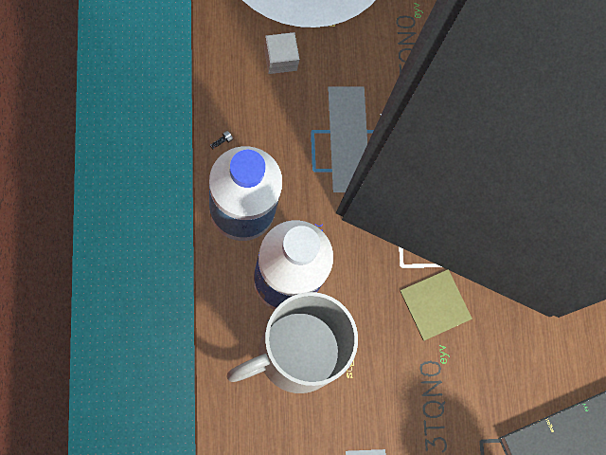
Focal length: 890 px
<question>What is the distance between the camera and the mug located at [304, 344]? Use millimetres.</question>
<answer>About 856 mm.</answer>
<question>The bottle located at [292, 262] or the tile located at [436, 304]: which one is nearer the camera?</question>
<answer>The bottle.</answer>
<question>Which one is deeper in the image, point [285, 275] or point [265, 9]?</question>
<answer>Point [265, 9].</answer>
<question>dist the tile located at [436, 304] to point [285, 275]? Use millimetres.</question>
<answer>About 199 mm.</answer>
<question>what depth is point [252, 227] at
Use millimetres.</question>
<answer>About 828 mm.</answer>
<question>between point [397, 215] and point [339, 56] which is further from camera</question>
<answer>Point [339, 56].</answer>
